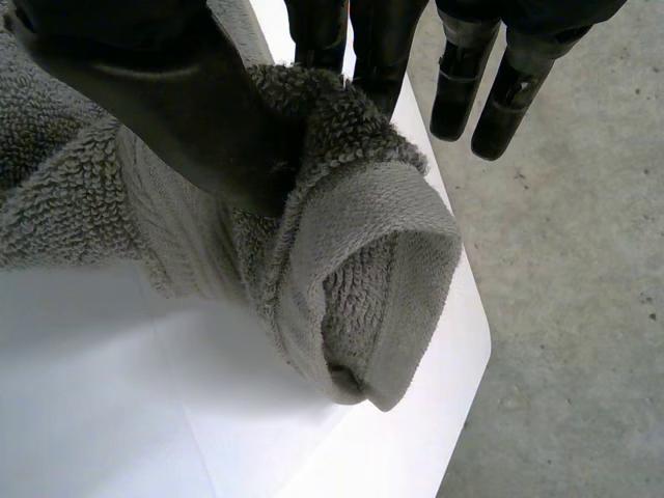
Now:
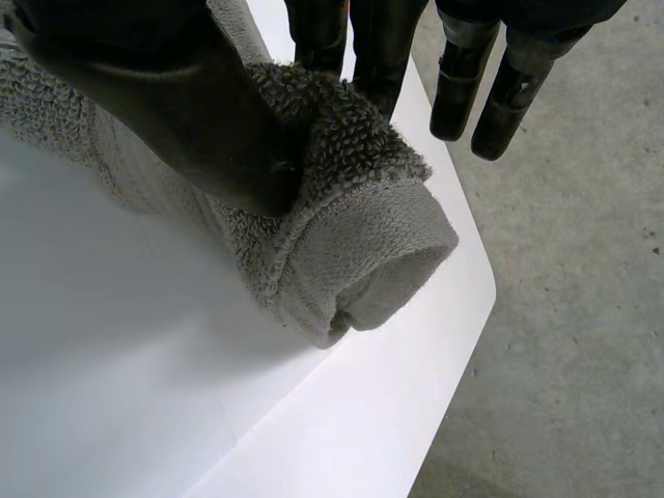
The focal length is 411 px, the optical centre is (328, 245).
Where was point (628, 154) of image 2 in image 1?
[627, 219]
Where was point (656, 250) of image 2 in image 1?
[653, 316]
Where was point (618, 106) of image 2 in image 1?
[619, 172]
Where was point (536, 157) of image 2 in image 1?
[537, 214]
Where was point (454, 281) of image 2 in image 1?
[453, 338]
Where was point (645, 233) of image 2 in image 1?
[642, 298]
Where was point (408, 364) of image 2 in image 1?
[407, 434]
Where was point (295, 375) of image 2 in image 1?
[296, 459]
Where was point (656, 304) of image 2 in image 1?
[651, 370]
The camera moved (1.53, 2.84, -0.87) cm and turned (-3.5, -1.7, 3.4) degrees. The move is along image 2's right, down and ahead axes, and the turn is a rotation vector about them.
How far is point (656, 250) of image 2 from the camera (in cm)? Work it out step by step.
Same point in image 1: (653, 316)
Lens distortion: small
With the camera's turn undone = (653, 316) rotated by (3.5, 1.7, -3.4) degrees = (674, 272)
Disparity in y = 272 - 250 = 22 px
Pixels from centre = 272 - 245 = 27 px
Depth = (focal length · move down - pixels from centre · move ahead) / disparity = (411 · 2.84 - 27 · (-0.87)) / 22 = (1167.24 - (-23.49)) / 22 = 1190.73 / 22 = 54.1 cm
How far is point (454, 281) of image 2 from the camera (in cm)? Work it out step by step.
Same point in image 1: (453, 338)
Lens distortion: small
With the camera's turn undone = (453, 338) rotated by (3.5, 1.7, -3.4) degrees = (470, 305)
Disparity in y = 305 - 281 = 24 px
Pixels from centre = 305 - 245 = 60 px
Depth = (focal length · move down - pixels from centre · move ahead) / disparity = (411 · 2.84 - 60 · (-0.87)) / 24 = (1167.24 - (-52.2)) / 24 = 1219.44 / 24 = 50.8 cm
